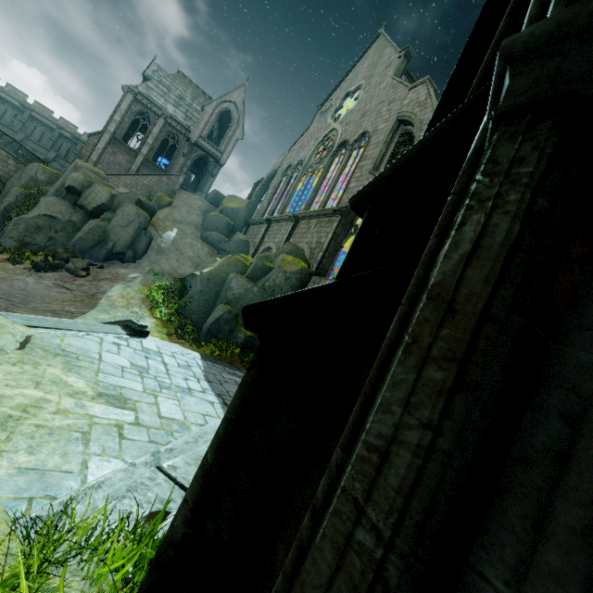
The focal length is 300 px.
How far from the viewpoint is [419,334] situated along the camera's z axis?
0.70 meters

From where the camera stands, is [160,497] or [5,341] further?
[5,341]

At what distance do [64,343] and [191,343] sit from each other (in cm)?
682

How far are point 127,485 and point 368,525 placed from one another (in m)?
4.11

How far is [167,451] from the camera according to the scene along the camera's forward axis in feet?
15.0

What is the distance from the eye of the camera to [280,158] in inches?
1352

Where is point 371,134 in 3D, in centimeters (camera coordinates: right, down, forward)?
(530, -1149, 2106)

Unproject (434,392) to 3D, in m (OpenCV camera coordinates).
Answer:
(0.29, 0.20, 0.62)

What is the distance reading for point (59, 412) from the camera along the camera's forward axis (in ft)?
14.4

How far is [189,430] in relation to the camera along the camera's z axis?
18.6 feet

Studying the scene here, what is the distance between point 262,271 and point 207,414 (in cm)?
1077

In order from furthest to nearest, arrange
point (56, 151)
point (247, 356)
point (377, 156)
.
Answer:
point (56, 151) > point (377, 156) > point (247, 356)

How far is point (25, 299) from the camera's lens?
12406mm

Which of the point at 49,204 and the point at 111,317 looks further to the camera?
the point at 49,204

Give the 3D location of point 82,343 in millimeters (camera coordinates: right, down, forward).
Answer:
(-5301, 1161, 7359)

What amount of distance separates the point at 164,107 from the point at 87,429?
3781 centimetres

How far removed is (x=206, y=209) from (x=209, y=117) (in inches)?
482

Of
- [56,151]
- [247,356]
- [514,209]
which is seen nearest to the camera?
[514,209]

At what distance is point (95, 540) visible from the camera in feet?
5.83

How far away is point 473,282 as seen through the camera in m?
0.65

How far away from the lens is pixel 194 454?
4.57 meters

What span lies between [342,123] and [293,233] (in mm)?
11097

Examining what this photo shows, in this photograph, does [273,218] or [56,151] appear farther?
[56,151]
